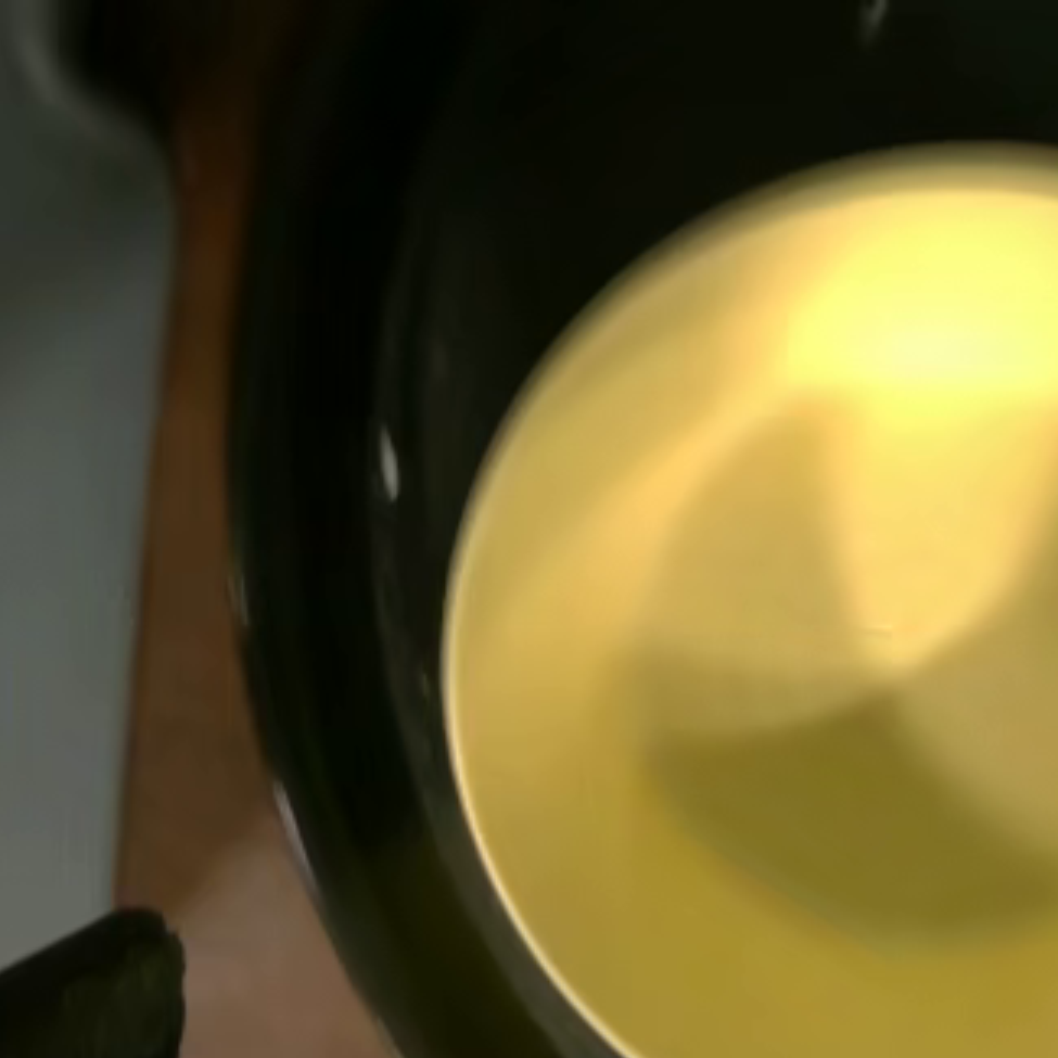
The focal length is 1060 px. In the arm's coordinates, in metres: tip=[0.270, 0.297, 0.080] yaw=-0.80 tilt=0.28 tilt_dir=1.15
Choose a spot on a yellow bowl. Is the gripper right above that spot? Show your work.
Yellow bowl: at (984, 620)
Spot straight below the gripper: (728, 707)
Error right in the image ≈ 0.041 m
Error up in the image ≈ 0.015 m
Image right, in the arm's axes = (cos(yaw), sin(yaw)) = (cos(-0.80), sin(-0.80)) = (0.697, -0.717)
Image up, in the arm's axes = (-sin(yaw), cos(yaw)) = (0.717, 0.697)
Move = error right × image right + error up × image up = 0.041 × (0.697, -0.717) + 0.015 × (0.717, 0.697) = (0.039, -0.019) m
Goal = tip + move = (0.270, 0.297) + (0.039, -0.019) = (0.309, 0.278) m
Length of the move = √(0.039² + (-0.019)²) = 0.043 m
Lined up (within 0.02 m)? 0.043 ≥ 0.02, so no
